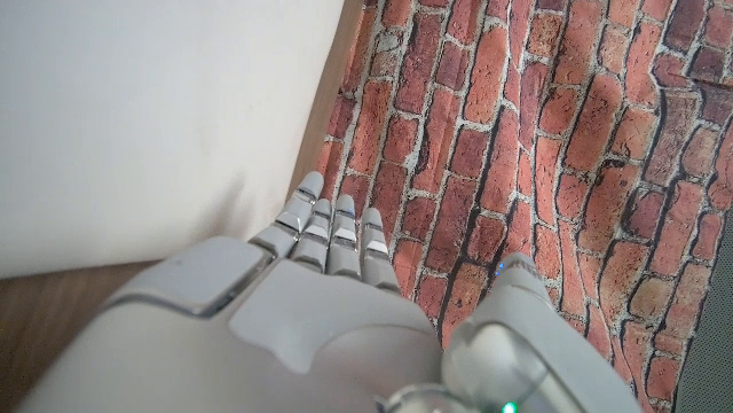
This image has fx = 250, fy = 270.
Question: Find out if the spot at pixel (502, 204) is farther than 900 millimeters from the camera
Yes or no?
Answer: no

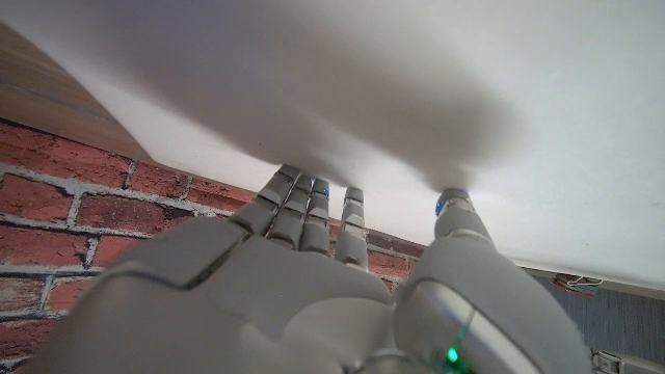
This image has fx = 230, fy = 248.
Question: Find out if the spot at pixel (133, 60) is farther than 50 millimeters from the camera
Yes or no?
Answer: yes

